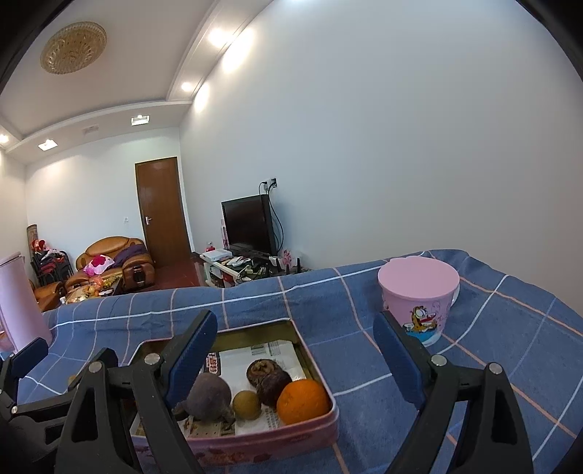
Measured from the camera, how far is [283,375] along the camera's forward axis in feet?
0.593

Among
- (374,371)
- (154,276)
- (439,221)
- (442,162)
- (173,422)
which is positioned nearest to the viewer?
(173,422)

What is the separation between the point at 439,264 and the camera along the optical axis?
0.800 ft

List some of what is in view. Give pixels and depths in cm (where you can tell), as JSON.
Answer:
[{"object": "dark fruit", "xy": [266, 379], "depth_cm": 17.4}, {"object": "purple fruit", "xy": [210, 399], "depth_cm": 15.1}, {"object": "small brown fruit", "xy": [247, 404], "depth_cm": 16.1}, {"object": "orange", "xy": [302, 401], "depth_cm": 14.1}, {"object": "tin", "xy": [255, 443]}, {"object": "pink lidded cup", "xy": [419, 297], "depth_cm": 19.6}]

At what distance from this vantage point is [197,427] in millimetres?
148

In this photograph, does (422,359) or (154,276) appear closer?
(422,359)

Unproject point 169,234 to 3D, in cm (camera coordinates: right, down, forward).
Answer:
(-242.4, -31.6, 388.4)

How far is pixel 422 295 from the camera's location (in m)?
0.198

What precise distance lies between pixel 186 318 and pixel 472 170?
3.279ft

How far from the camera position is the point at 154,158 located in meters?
3.511

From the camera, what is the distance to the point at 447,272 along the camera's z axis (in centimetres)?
22.2

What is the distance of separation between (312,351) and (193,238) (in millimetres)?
4272

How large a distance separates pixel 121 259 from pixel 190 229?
1623 mm

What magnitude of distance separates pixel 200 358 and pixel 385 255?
43.20 inches

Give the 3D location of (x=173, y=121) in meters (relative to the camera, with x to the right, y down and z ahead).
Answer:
(-2.338, -2.532, 3.364)

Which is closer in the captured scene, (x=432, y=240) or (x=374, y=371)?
(x=374, y=371)

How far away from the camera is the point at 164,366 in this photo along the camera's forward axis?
65 millimetres

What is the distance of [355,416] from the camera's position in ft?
0.501
